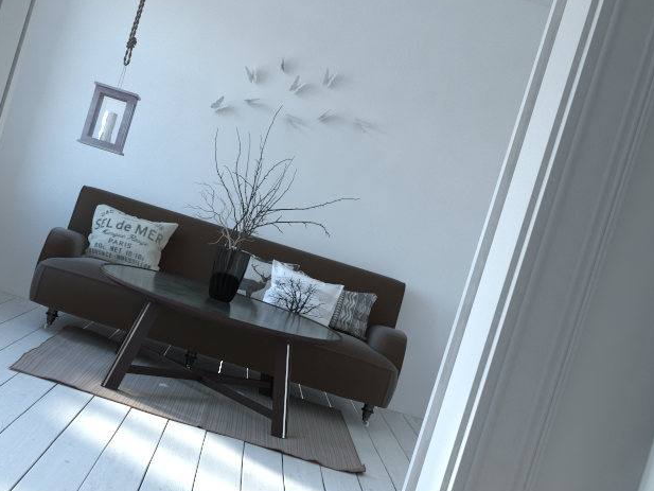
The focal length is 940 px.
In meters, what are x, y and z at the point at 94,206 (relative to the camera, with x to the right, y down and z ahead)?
(-1.45, -0.24, 5.78)

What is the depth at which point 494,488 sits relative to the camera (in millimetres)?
2167

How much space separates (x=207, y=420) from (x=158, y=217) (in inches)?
73.3

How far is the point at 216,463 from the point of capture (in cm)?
370

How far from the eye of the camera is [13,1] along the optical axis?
2.16 m

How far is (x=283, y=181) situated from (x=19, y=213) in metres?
1.74

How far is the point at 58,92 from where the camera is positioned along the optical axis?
5.99 meters

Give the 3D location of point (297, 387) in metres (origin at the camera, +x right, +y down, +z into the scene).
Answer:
(-0.19, 0.90, 5.97)

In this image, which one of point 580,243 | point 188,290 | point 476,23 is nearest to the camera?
point 580,243

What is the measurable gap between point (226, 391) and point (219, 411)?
136mm

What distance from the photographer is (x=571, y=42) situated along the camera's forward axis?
7.34ft

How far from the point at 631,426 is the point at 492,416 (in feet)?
1.12

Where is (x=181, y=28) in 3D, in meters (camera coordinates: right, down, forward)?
(-0.94, -1.41, 6.04)

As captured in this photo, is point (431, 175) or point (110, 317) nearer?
point (110, 317)

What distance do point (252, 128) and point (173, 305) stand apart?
2.14 metres

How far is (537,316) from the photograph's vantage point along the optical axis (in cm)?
216

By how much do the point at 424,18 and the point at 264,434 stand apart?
307cm

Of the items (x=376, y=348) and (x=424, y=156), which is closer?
(x=376, y=348)

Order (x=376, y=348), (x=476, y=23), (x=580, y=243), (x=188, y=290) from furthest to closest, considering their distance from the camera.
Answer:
(x=476, y=23) > (x=376, y=348) > (x=188, y=290) > (x=580, y=243)

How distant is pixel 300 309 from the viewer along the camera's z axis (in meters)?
5.56

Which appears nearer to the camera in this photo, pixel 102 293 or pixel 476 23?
pixel 102 293

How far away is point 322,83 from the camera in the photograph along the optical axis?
19.9 ft

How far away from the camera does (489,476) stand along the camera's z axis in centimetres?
216
